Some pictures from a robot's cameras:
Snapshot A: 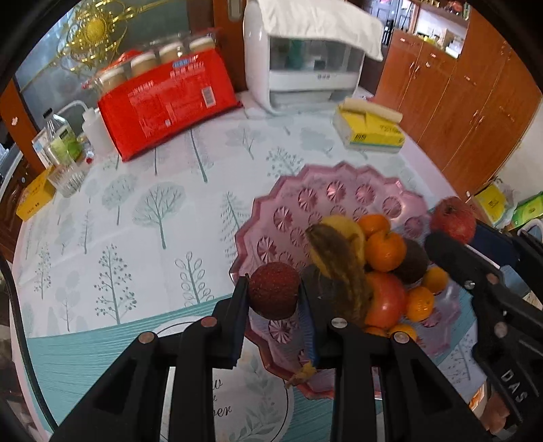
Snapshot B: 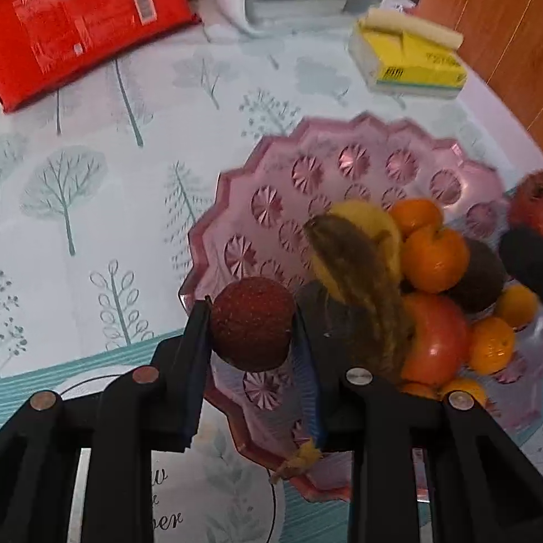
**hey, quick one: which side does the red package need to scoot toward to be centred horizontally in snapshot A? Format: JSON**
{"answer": "right"}

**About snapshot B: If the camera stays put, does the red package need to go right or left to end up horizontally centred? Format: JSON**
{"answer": "right"}

